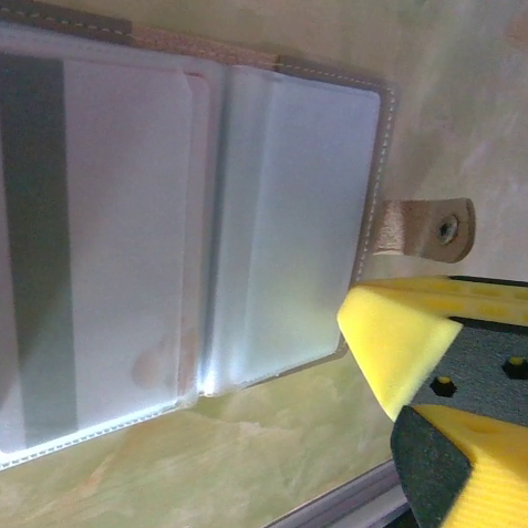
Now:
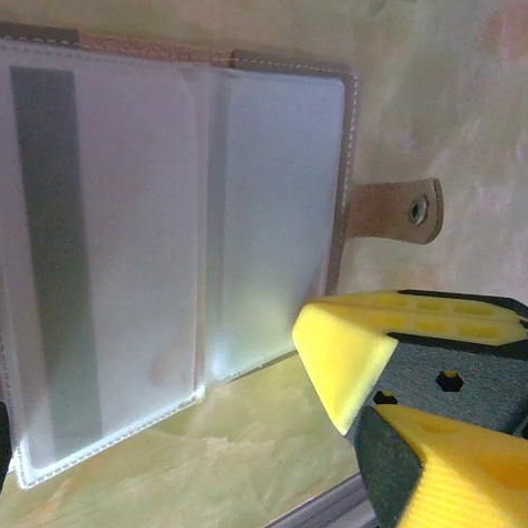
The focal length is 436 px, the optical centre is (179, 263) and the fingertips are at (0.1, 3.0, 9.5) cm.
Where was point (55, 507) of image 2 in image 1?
[97, 482]
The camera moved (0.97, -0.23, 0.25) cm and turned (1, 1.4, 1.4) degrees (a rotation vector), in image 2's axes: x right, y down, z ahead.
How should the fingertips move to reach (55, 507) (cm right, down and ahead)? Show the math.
Match in image 1: (97, 482)
Lens distortion: small
Without the rotation = (97, 482) rotated by (-1, -1.4, -1.4) degrees = (91, 495)
Disparity in x = 91 − 55 = 36 px
Pixels from centre = 91 − 179 = -88 px
Depth = (focal length × move right − pixels from centre × move ahead) / disparity = (436 × 0.97 − (-88) × 0.25) / 36 = (422.92 − (-22)) / 36 = 444.92 / 36 = 12.4 cm
Right of the camera = (x − centre x) × depth / focal length = (55 − 179) × 12.4 / 436 = -3.5 cm
Down from the camera = (y − centre y) × depth / focal length = (507 − 263) × 12.4 / 436 = 6.9 cm
Offset = (right, down, depth) − fingertips = (-3.5, 6.9, 12.4) − (0.1, 3.0, 9.5) = (-3.6, 3.9, 2.9) cm
Between the fingers? no
